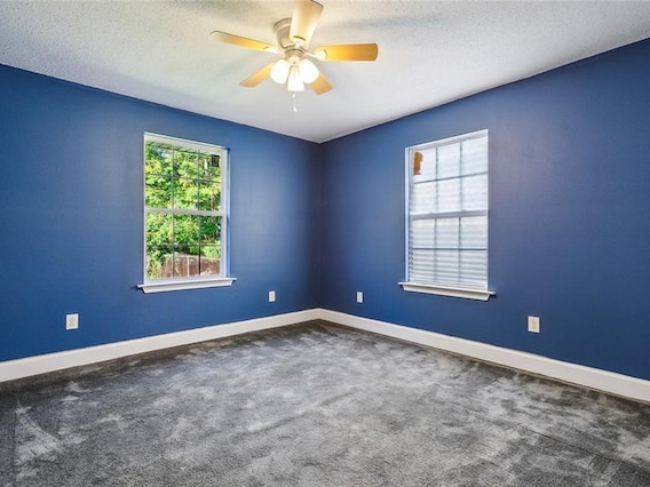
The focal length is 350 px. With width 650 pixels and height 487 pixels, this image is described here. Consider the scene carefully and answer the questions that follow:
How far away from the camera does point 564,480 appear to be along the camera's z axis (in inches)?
61.1

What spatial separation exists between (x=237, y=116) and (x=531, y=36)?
2.72m

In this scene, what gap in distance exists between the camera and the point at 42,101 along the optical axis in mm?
2829

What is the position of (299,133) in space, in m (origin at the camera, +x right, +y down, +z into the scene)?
(-0.32, -1.37, 4.42)

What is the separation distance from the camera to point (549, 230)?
2791 millimetres

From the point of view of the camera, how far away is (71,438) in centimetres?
186

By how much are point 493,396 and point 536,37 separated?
2390 millimetres

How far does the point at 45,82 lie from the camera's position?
2838 millimetres

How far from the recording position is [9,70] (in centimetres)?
269

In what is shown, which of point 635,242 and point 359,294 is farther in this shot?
point 359,294

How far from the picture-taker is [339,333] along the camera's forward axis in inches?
159

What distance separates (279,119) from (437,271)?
7.70 feet

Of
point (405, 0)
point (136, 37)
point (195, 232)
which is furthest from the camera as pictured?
point (195, 232)

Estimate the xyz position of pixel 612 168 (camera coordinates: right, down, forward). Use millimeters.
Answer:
(2010, -523, 2494)

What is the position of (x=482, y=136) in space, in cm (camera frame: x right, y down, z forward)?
(144, -98, 326)

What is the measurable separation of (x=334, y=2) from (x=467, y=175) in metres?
2.01

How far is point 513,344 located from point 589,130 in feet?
5.75

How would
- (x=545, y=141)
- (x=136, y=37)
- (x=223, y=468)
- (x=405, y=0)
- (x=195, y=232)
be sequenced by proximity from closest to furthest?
(x=223, y=468)
(x=405, y=0)
(x=136, y=37)
(x=545, y=141)
(x=195, y=232)

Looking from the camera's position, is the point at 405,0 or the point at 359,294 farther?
the point at 359,294

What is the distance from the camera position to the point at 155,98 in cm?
332

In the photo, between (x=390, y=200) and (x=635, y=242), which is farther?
(x=390, y=200)

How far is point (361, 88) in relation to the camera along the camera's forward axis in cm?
308

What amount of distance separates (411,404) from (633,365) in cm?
154
